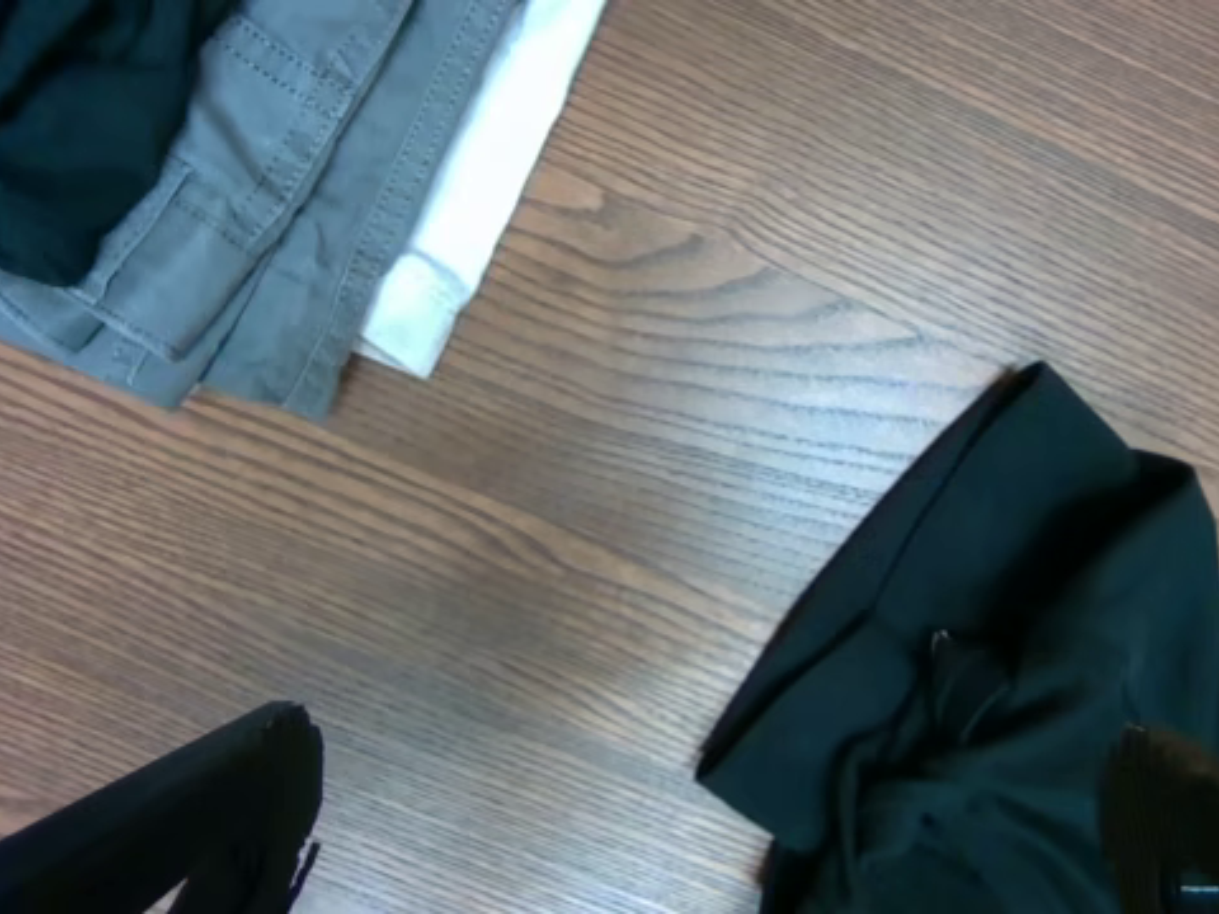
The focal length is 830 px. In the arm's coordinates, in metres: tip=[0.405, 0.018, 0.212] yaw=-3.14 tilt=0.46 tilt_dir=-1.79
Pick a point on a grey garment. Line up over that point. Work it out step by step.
Grey garment: pixel (219, 303)
Spot straight below the gripper: (649, 542)
Error right in the picture ≈ -0.128 m
Error up in the picture ≈ 0.076 m
Picture right, in the arm's axes = (cos(yaw), sin(yaw)) = (cos(-3.14), sin(-3.14)) = (-1.000, -0.002)
Picture up, in the arm's axes = (-sin(yaw), cos(yaw)) = (0.002, -1.000)
Move = error right × picture right + error up × picture up = -0.128 × (-1.000, -0.002) + 0.076 × (0.002, -1.000) = (0.128, -0.076) m
New position = tip + move = (0.405, 0.018) + (0.128, -0.076) = (0.533, -0.058) m
Length of the move = √(0.128² + (-0.076)²) = 0.149 m
Lined up already (within 0.02 m)? 0.149 ≥ 0.02, so no
